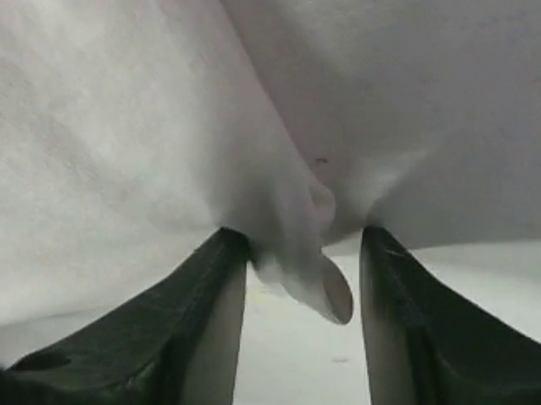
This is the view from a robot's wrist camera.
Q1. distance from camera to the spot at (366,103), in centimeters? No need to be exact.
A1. Close to 11 cm.

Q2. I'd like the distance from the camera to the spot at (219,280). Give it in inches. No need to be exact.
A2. 4 in.

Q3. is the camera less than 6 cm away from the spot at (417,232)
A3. no

